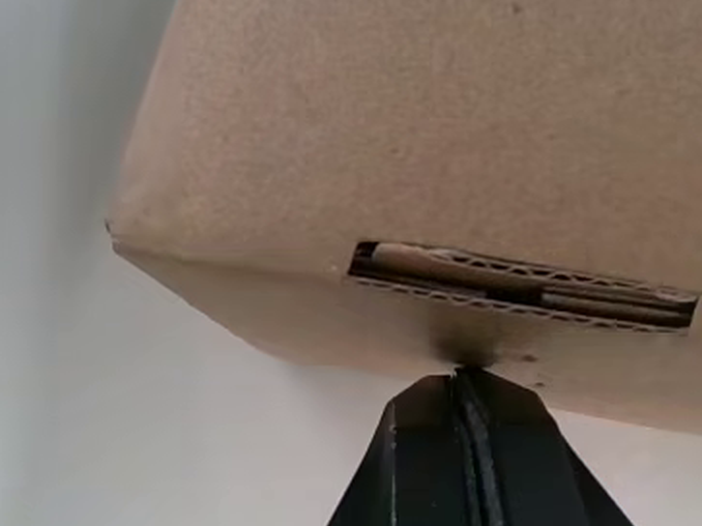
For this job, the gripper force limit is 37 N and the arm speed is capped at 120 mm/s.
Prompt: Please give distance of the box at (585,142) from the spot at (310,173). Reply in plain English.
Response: The actual distance between the box at (585,142) and the spot at (310,173) is close to 25mm.

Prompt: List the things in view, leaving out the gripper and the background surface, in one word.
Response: Box

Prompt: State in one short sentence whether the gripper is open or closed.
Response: The gripper is closed.

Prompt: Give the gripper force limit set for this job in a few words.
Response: 37 N

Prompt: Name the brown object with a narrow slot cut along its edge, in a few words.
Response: A cardboard box

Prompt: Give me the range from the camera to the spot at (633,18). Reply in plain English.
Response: The depth at the spot at (633,18) is 72mm.

